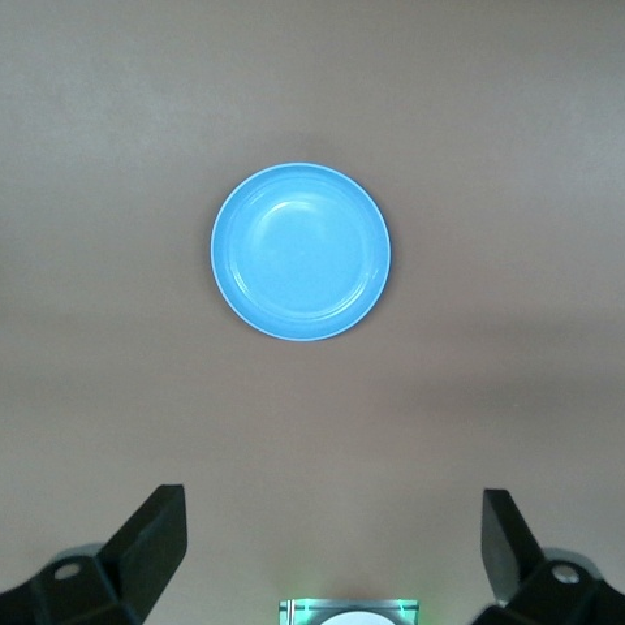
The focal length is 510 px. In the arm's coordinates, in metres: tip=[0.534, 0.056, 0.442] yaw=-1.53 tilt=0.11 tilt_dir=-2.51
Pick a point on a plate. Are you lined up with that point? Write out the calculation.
Plate: pixel (300, 235)
Where the gripper would land: (336, 289)
Error right in the picture: about -0.038 m
Error up in the picture: about 0.064 m
Picture right, in the arm's axes = (cos(yaw), sin(yaw)) = (cos(-1.53), sin(-1.53)) = (0.041, -0.999)
Picture up, in the arm's axes = (-sin(yaw), cos(yaw)) = (0.999, 0.041)
Move = error right * picture right + error up * picture up = -0.038 * (0.041, -0.999) + 0.064 * (0.999, 0.041) = (0.062, 0.041) m
New position = tip + move = (0.534, 0.056) + (0.062, 0.041) = (0.596, 0.097) m
Length of the move = sqrt(0.062^2 + 0.041^2) = 0.074 m
Lined up (within 0.02 m)? 0.074 >= 0.02, so no
